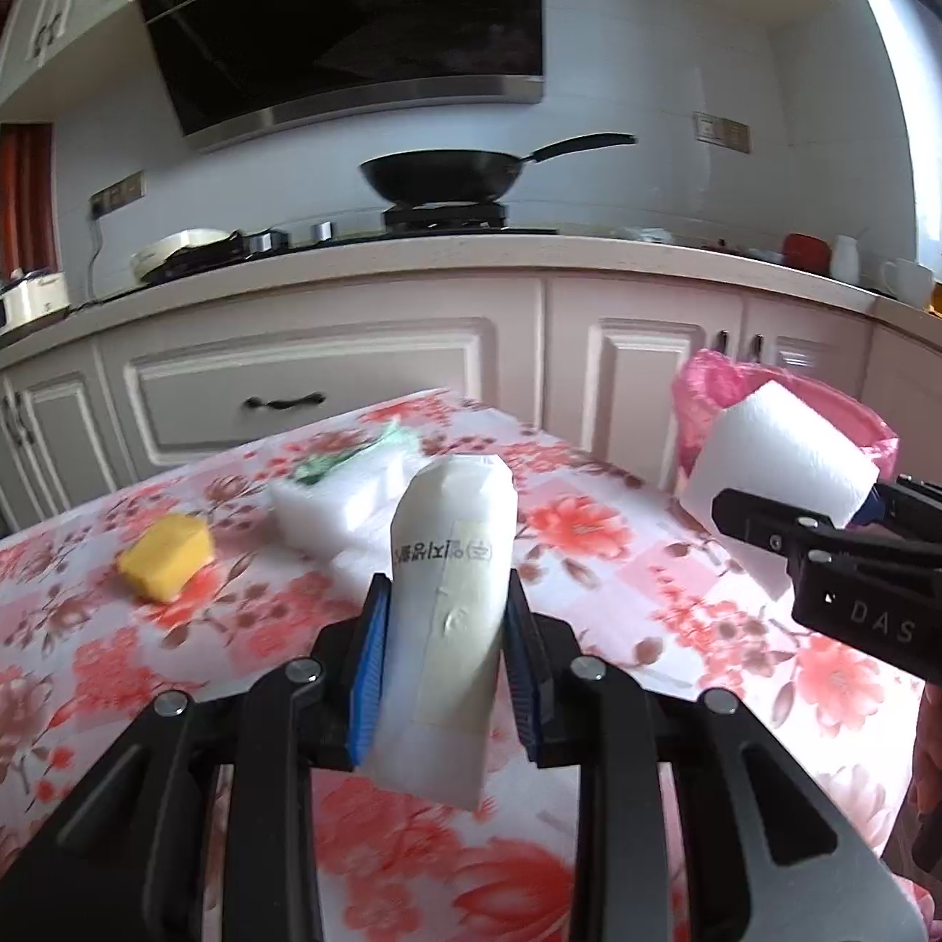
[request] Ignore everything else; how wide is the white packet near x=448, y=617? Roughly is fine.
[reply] The width of the white packet near x=448, y=617 is 3 cm.
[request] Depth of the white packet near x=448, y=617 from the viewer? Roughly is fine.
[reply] The estimated depth of the white packet near x=448, y=617 from the camera is 10 cm.
